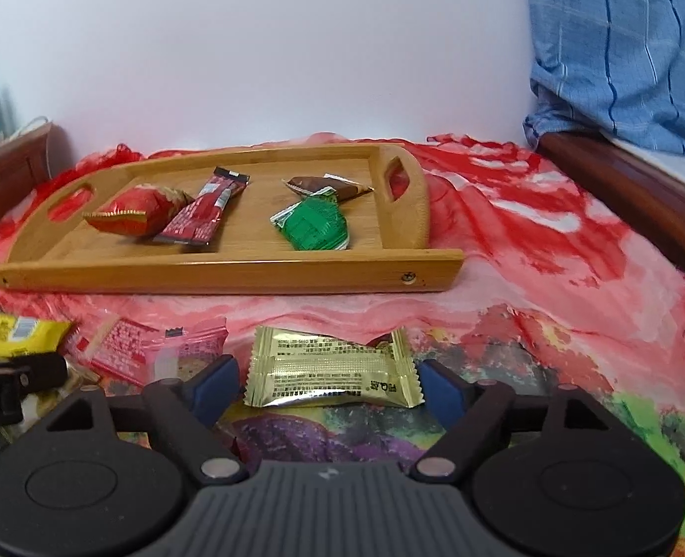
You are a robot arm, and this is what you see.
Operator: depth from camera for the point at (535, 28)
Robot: Approx. 0.445 meters
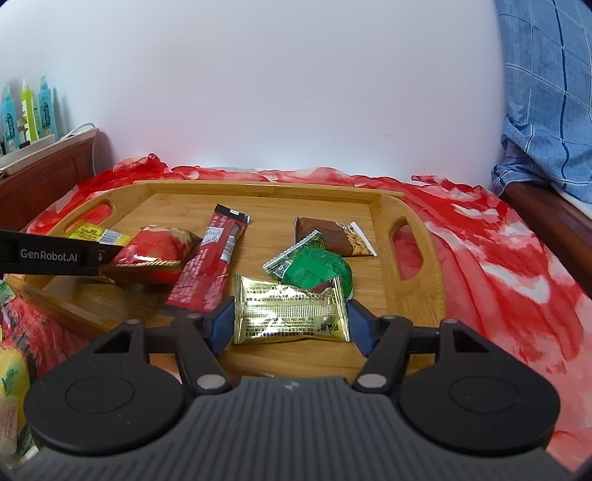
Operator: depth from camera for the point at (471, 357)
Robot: Approx. 0.058 meters
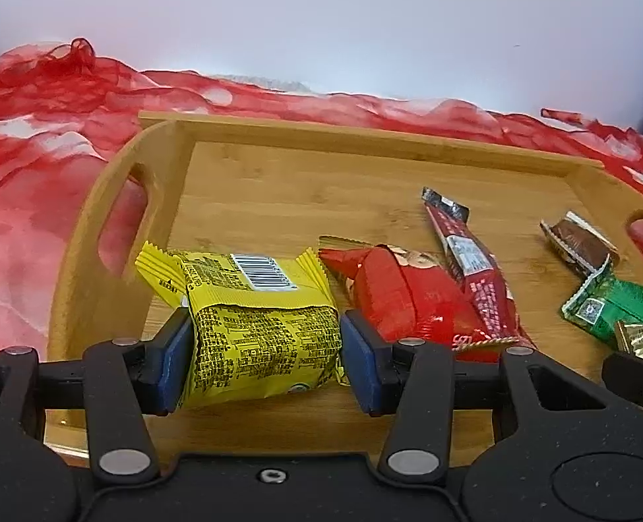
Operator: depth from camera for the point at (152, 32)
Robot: Approx. 0.486 meters
